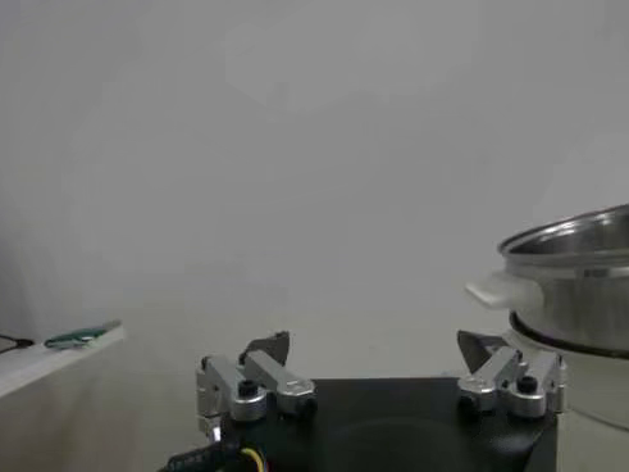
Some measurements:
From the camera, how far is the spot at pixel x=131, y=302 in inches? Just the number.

29.3

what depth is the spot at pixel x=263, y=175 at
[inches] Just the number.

27.4

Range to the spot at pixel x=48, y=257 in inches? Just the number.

30.2

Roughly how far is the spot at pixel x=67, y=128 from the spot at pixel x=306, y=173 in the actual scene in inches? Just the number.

16.5

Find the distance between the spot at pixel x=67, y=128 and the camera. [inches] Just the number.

29.5

